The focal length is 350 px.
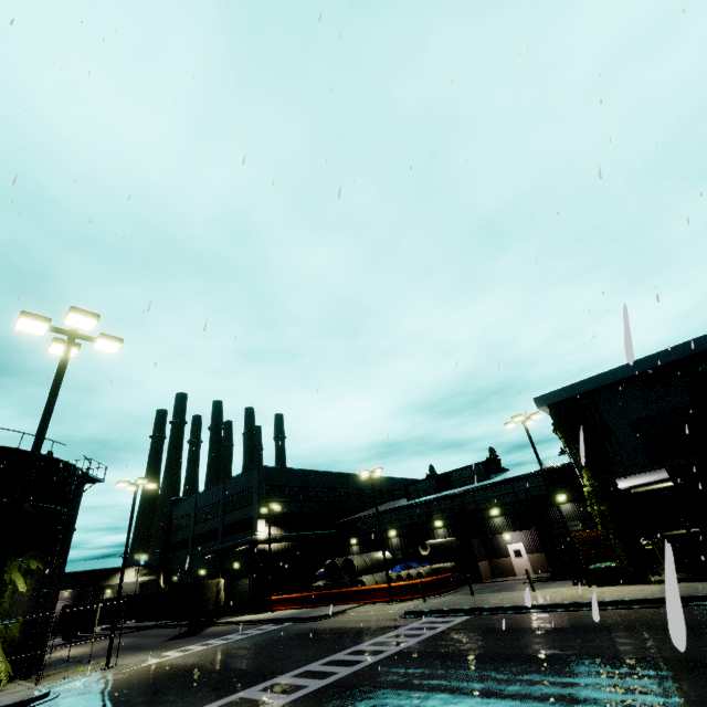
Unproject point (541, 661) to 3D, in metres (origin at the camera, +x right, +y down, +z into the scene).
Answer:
(5.54, 9.06, 10.41)

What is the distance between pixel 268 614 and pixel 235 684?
23.0 meters

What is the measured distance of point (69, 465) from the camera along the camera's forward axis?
84.0 ft

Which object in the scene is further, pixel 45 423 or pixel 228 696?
pixel 228 696

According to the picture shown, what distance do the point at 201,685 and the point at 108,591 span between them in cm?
7008

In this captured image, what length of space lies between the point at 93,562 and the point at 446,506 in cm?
7474

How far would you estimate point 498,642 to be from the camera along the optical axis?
13016 mm

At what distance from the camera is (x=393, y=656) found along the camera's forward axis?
43.9 ft

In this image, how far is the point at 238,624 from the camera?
30891 millimetres

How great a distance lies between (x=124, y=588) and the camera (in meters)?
65.9

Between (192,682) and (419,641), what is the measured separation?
946 cm

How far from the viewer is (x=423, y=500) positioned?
123 feet

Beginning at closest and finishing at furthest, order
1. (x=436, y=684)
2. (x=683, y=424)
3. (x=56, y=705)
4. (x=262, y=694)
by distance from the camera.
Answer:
1. (x=436, y=684)
2. (x=262, y=694)
3. (x=56, y=705)
4. (x=683, y=424)

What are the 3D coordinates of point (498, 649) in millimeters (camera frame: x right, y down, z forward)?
(5024, 10221, 12227)

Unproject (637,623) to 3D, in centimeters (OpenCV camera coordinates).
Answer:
(1009, 958, 1254)

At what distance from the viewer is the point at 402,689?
9945 millimetres

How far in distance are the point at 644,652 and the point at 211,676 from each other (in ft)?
51.9

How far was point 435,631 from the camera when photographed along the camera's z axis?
16422mm

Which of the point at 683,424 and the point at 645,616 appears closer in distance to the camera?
the point at 645,616

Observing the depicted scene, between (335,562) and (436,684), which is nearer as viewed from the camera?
(436,684)

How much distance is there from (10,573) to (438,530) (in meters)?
32.6

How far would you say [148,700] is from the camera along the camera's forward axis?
12844 mm

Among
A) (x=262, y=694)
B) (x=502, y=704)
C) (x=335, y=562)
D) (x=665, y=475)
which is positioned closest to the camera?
(x=502, y=704)
